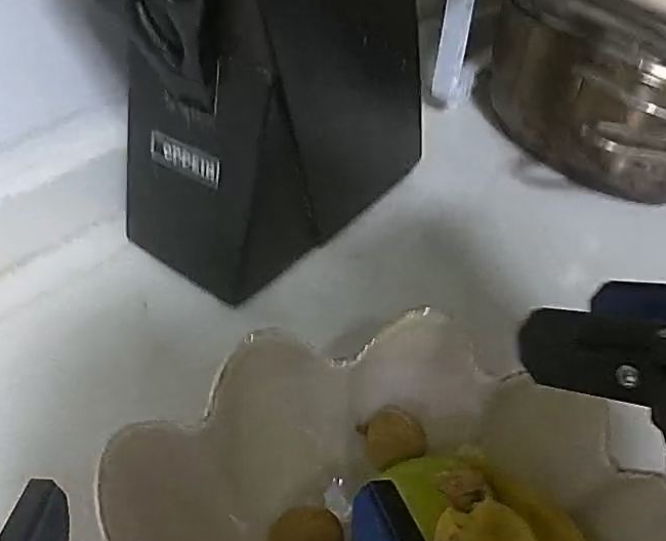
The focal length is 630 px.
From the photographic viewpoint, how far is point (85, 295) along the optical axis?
0.29 metres

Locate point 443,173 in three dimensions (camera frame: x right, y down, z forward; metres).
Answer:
(0.073, -0.063, 0.406)

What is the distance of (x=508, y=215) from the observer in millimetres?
382

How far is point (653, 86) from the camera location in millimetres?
355

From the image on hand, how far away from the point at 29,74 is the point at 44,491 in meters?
0.23

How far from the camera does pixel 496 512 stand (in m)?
0.15

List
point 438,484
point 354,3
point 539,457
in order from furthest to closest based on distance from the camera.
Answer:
1. point 354,3
2. point 539,457
3. point 438,484

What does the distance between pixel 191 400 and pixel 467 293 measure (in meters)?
0.15

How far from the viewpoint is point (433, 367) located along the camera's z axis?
0.22m

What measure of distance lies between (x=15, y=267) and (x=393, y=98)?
0.22 metres

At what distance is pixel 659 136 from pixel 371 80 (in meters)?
0.19

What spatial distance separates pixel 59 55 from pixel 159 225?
99mm

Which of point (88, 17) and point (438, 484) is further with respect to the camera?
point (88, 17)

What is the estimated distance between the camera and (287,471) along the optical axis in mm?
211

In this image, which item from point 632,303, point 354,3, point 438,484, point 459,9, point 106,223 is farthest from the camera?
point 459,9

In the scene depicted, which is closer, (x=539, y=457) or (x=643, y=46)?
(x=539, y=457)

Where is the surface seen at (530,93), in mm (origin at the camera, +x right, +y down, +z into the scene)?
(140, -123, 412)

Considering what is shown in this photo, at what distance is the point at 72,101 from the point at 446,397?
0.748 ft

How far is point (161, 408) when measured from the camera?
9.97 inches

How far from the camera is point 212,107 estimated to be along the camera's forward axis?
247 millimetres

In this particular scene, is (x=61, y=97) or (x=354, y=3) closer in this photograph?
(x=354, y=3)

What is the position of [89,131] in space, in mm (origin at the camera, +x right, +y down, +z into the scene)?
(-123, -74, 305)

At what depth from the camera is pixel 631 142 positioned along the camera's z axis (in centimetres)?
33.7
